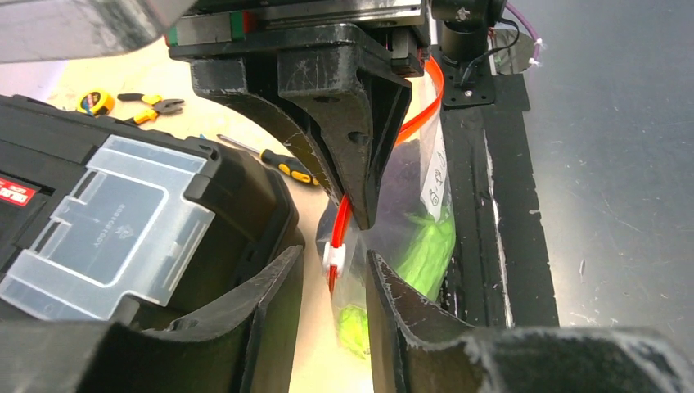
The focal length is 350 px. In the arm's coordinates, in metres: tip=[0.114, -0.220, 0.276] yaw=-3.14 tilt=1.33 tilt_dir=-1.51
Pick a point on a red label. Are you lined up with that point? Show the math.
Red label: pixel (15, 194)
Where the gripper would land if lowered straight down: (334, 256)
Offset right in the image ≈ -0.284 m
Offset up in the image ≈ 0.086 m
Image right, in the arm's axes = (cos(yaw), sin(yaw)) = (cos(-3.14), sin(-3.14)) = (-1.000, -0.002)
Image up, in the arm's axes = (-sin(yaw), cos(yaw)) = (0.002, -1.000)
Move = offset right × image right + offset up × image up = -0.284 × (-1.000, -0.002) + 0.086 × (0.002, -1.000) = (0.284, -0.085) m
New position = tip + move = (0.114, -0.220) + (0.284, -0.085) = (0.398, -0.305) m
Length of the move = √(0.284² + (-0.085)²) = 0.296 m
Lined up (within 0.02 m)? 0.296 ≥ 0.02, so no
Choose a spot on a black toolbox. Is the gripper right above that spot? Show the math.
Black toolbox: pixel (148, 216)
Where the gripper would land if lowered straight down: (334, 256)
Offset right in the image ≈ -0.152 m
Offset up in the image ≈ 0.056 m
Image right, in the arm's axes = (cos(yaw), sin(yaw)) = (cos(-3.14), sin(-3.14)) = (-1.000, -0.002)
Image up, in the arm's axes = (-sin(yaw), cos(yaw)) = (0.002, -1.000)
Move = offset right × image right + offset up × image up = -0.152 × (-1.000, -0.002) + 0.056 × (0.002, -1.000) = (0.152, -0.056) m
New position = tip + move = (0.114, -0.220) + (0.152, -0.056) = (0.266, -0.276) m
Length of the move = √(0.152² + (-0.056)²) = 0.162 m
Lined up (within 0.02 m)? 0.162 ≥ 0.02, so no
